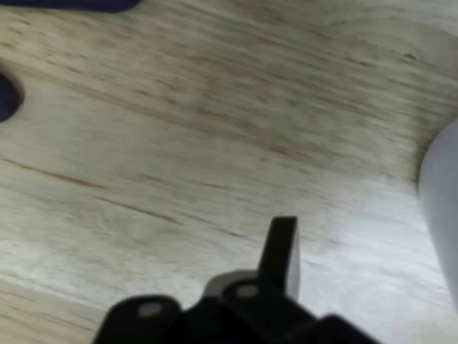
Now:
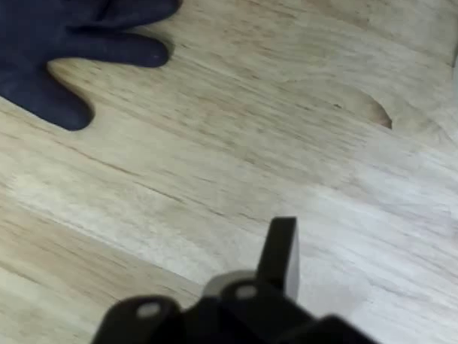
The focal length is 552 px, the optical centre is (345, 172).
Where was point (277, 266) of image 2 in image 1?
on the gripper
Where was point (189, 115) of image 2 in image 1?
[178, 87]
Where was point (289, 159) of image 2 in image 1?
[340, 144]
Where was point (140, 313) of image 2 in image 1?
on the gripper
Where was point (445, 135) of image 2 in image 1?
out of view
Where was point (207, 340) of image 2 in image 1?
on the gripper
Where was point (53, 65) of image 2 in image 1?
out of view
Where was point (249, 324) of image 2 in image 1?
on the gripper
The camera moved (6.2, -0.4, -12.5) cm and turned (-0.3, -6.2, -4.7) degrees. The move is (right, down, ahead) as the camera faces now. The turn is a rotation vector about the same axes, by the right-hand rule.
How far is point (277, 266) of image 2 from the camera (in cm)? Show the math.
Match in image 1: it moves with the camera, so can't triangulate
Depth by eye: about 12.8 cm
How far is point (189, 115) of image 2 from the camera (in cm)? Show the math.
Match in image 1: (178, 87)
Lens distortion: small
Corrected for the turn = (178, 87) rotated by (0.3, 6.2, 4.7) degrees = (249, 76)
Shift in x = 249 - 189 = 60 px
Pixels from centre = 249 - 345 = -96 px
Depth = (focal length * move right - pixels from centre * move ahead) / shift = (552 * 6.2 - (-96) * (-12.5)) / 60 = (3422.4 - 1200) / 60 = 2222.4 / 60 = 37.0 cm
